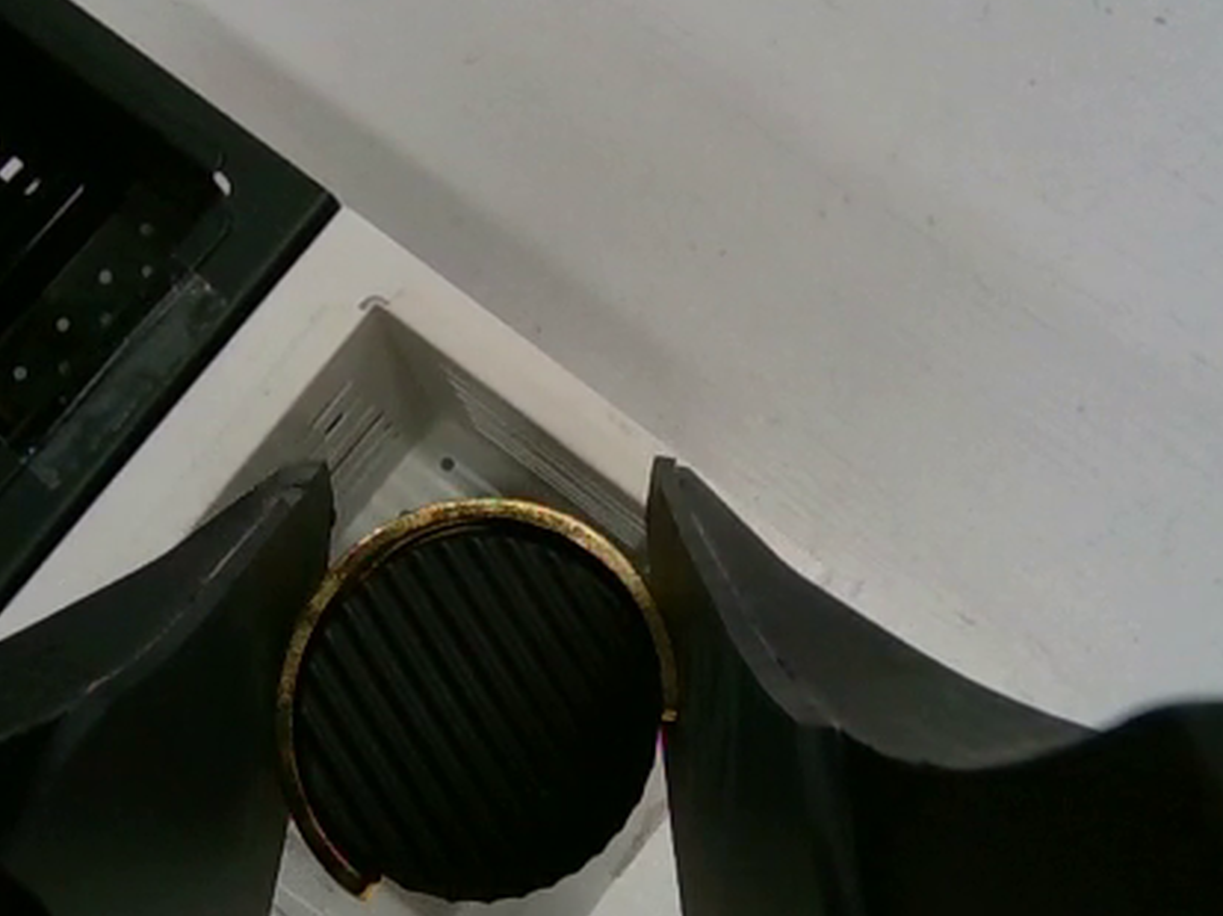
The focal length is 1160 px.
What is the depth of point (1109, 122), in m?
0.344
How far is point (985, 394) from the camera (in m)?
0.327
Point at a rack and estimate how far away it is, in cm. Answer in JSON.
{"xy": [423, 367], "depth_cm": 22.0}
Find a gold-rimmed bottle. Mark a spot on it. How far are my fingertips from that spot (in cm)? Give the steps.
Where the fingertips would meet: at (489, 495), depth ~ 14.9 cm
Gold-rimmed bottle: at (480, 740), depth ~ 11.7 cm
Ahead = object depth - fingertip depth = 11.7 - 14.9 = -3.2 cm
Right of the fingertips ~ 0.0 cm
Down from the fingertips ~ 2.1 cm
Total distance = sqrt(ahead**2 + right**2 + down**2) = sqrt((-3.2)**2 + 0.0**2 + 2.1**2) = 3.8 cm
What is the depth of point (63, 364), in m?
0.316
